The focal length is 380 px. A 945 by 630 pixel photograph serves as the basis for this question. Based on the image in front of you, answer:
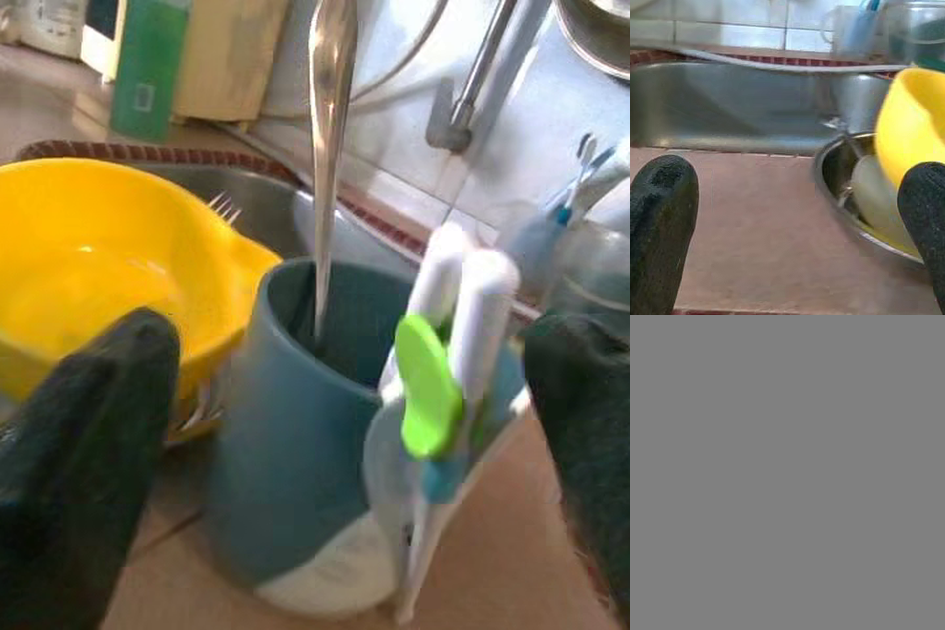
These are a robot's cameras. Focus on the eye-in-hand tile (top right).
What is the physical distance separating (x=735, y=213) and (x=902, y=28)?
1.466ft

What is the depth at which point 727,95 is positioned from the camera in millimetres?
594

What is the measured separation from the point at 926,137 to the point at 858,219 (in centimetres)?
5.4

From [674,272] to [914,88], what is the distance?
17.7cm

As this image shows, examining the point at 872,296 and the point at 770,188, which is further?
the point at 770,188

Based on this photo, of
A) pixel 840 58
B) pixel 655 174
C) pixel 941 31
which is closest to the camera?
pixel 655 174

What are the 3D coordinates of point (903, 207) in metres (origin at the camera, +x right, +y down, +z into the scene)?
(0.033, 0.014, 0.107)

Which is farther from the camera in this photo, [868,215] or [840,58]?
[840,58]

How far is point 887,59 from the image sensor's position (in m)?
0.585

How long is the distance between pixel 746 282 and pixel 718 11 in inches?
21.51

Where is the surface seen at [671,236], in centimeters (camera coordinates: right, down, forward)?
(-2.5, 1.7, 8.0)

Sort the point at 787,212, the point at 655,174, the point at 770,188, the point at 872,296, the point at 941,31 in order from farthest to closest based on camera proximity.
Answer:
1. the point at 941,31
2. the point at 770,188
3. the point at 787,212
4. the point at 872,296
5. the point at 655,174

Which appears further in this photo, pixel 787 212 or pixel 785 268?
pixel 787 212

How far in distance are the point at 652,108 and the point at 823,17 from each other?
0.323 m

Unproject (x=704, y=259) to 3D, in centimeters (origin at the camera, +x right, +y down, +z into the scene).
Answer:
(-4.1, 5.1, 18.4)

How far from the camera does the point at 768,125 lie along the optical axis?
0.625 m

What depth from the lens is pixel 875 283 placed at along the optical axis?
180 millimetres

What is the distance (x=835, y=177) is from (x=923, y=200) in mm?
130

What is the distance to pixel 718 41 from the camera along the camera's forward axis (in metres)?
0.641

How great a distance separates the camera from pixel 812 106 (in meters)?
0.610

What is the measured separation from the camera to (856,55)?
60.8 cm

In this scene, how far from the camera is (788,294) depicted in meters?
0.170

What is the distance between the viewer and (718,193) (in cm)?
23.6
